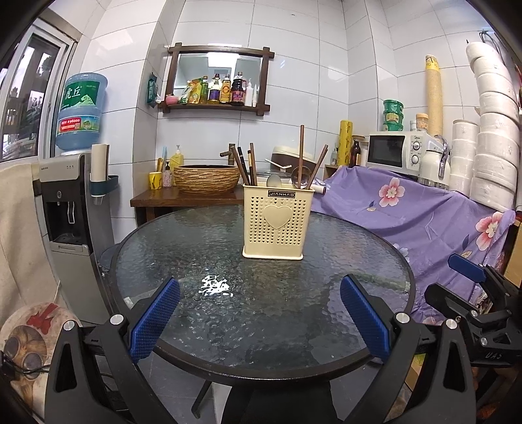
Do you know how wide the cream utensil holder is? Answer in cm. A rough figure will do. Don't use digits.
thirteen centimetres

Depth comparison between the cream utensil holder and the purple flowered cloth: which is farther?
the purple flowered cloth

